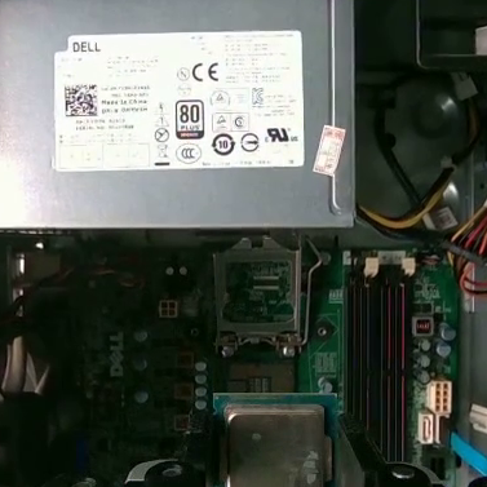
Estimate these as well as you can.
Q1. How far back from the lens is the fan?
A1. around 7.8 inches

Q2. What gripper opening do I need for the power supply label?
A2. around 1.7 inches

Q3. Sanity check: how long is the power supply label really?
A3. around 3.0 inches

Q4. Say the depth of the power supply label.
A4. around 6.3 inches

